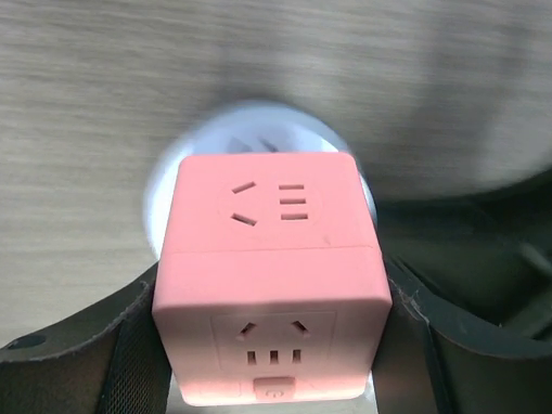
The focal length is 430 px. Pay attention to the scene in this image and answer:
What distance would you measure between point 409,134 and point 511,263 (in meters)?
0.10

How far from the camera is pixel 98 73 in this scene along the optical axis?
7.50 inches

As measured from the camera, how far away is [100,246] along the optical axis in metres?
0.22

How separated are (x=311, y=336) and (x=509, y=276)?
9.5 cm

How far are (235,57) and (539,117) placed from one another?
0.18m

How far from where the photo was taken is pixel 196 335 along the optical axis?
104 mm

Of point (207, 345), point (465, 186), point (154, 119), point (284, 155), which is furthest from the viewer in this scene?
point (465, 186)

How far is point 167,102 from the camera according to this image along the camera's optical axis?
0.20m

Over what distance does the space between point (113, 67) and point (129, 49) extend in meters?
0.01

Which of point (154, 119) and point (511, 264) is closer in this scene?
point (511, 264)

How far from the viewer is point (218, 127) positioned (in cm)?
20.6

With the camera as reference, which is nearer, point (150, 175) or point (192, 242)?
point (192, 242)

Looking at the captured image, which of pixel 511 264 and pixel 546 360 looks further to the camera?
pixel 511 264

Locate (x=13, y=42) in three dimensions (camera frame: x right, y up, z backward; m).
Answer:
(-0.110, 0.069, -0.180)

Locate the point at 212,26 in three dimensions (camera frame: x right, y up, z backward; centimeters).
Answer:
(-2.9, 8.2, -19.3)

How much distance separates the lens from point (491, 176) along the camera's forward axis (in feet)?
0.82

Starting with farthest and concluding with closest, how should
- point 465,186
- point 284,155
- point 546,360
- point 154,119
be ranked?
point 465,186 → point 154,119 → point 284,155 → point 546,360

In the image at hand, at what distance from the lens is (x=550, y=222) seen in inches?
5.75

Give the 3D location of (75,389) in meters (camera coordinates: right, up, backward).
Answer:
(-0.032, -0.029, -0.068)

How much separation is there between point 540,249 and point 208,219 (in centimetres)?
11.3

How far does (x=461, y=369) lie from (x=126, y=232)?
0.600 feet

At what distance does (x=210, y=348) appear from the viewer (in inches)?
4.23

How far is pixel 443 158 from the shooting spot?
0.24m
